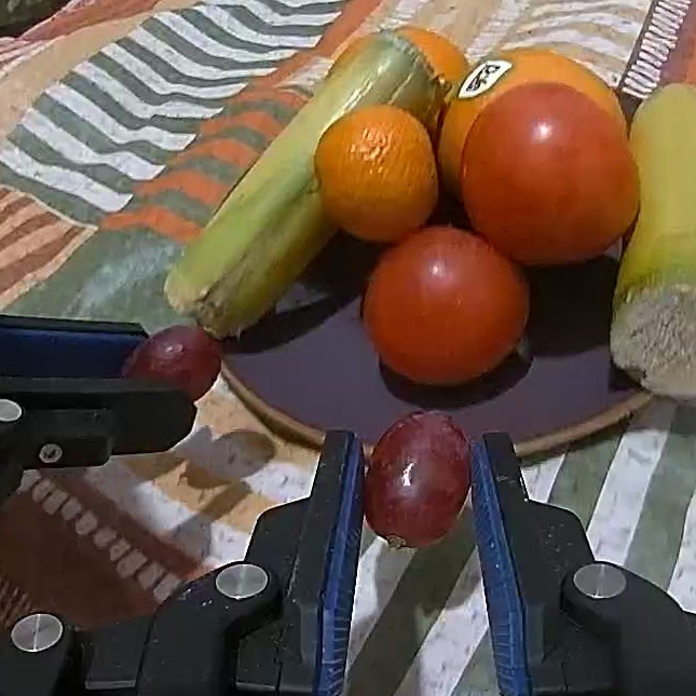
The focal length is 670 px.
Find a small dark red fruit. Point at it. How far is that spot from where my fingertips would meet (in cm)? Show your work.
Where the fingertips would meet: pixel (414, 478), depth: about 12.9 cm
Small dark red fruit: pixel (420, 463), depth: about 11.8 cm
Forward = object depth - fingertip depth = 11.8 - 12.9 = -1.1 cm
Right of the fingertips: about 0.1 cm
Down from the fingertips: about -0.6 cm
Distance = sqrt(forward^2 + right^2 + down^2) = sqrt((-1.1)^2 + 0.1^2 + (-0.6)^2) = 1.3 cm
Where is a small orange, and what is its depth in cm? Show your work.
Position in the image: (372, 155)
Opposite edges: (366, 106), (385, 240)
Apparent size = sqrt((385 - 366)^2 + (240 - 106)^2) = 135 px
Actual size: about 3.9 cm
Depth = focal length * actual size / apparent size = 670 * 3.9 / 135 = 19.4 cm
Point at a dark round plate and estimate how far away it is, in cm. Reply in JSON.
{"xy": [306, 370], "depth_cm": 20.3}
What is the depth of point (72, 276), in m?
0.26
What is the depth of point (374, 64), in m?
0.21
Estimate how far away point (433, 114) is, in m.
0.22
